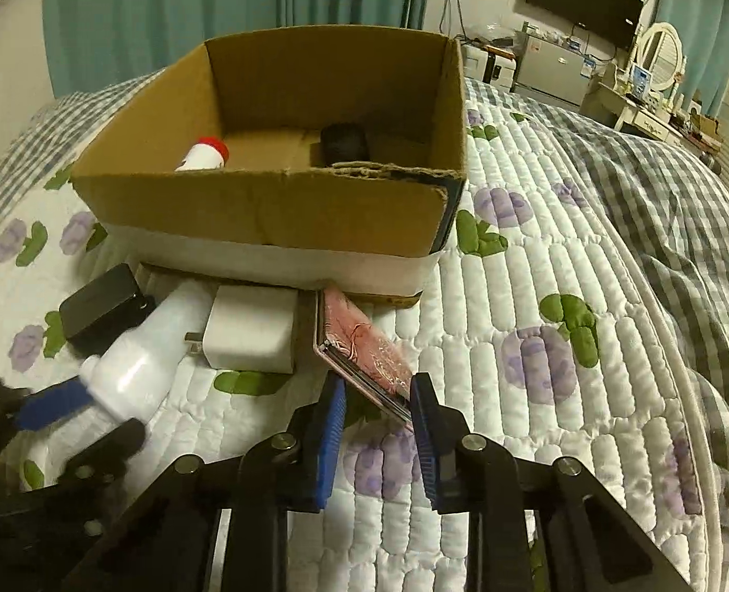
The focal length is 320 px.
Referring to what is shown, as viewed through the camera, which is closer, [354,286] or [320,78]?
[354,286]

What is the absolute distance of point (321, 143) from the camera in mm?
261

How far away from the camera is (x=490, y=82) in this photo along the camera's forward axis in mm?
1245

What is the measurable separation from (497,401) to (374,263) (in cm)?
9.6

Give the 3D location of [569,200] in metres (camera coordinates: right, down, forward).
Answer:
(0.166, -0.079, 0.216)

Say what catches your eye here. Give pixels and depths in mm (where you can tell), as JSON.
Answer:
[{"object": "pink flat case", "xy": [365, 351]}, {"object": "cardboard box", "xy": [273, 203], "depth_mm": 123}, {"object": "floral quilt", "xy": [534, 312], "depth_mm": 172}, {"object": "red cap", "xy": [216, 145], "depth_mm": 227}, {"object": "white charger", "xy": [253, 330], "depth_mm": 168}, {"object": "dresser", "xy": [650, 125]}]

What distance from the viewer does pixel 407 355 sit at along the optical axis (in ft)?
0.598

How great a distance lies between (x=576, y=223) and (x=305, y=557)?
0.273 metres

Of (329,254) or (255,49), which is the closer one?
(329,254)

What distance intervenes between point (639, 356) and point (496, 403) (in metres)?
0.091

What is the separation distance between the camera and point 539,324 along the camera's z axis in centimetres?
16.7

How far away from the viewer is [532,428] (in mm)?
137

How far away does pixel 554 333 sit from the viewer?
161mm

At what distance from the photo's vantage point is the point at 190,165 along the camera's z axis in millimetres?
212

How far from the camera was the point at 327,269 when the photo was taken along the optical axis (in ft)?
0.534

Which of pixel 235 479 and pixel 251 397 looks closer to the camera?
pixel 235 479

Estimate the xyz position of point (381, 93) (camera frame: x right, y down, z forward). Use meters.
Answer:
(0.013, -0.177, 0.241)

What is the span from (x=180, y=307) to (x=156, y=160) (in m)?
0.123
